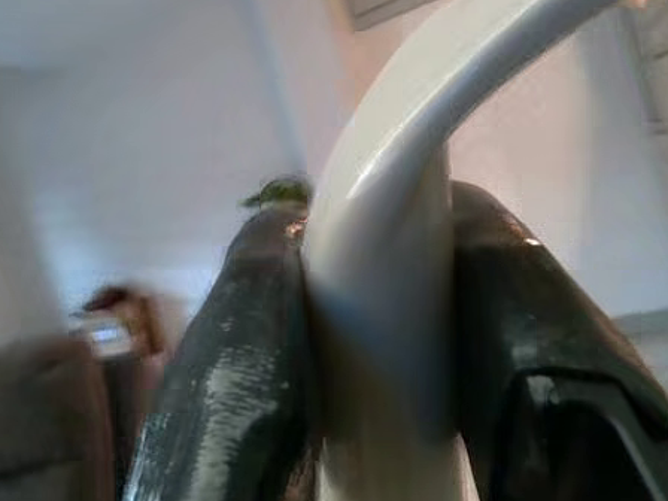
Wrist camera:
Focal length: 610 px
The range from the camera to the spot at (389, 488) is 8.1 cm.
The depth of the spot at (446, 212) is 6.8 cm.
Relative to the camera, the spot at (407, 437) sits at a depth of 7.7 cm.
